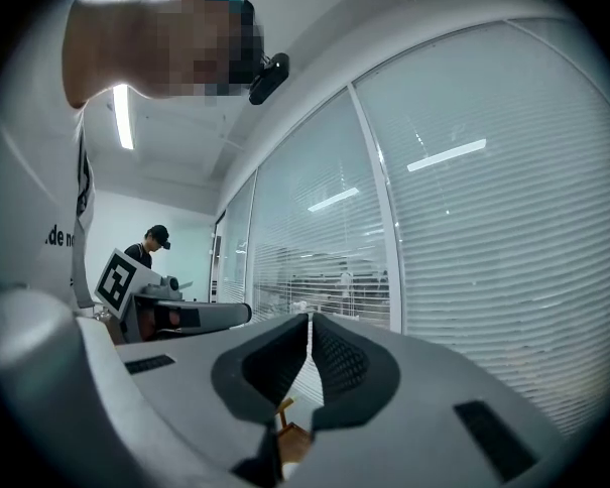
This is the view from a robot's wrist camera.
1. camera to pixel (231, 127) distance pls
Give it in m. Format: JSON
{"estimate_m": 1.75}
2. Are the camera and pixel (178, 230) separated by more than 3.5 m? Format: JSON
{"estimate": false}
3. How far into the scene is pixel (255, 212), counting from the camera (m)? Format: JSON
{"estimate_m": 1.21}
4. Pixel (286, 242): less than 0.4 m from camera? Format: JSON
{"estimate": false}
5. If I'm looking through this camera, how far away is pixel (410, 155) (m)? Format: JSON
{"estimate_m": 0.40}
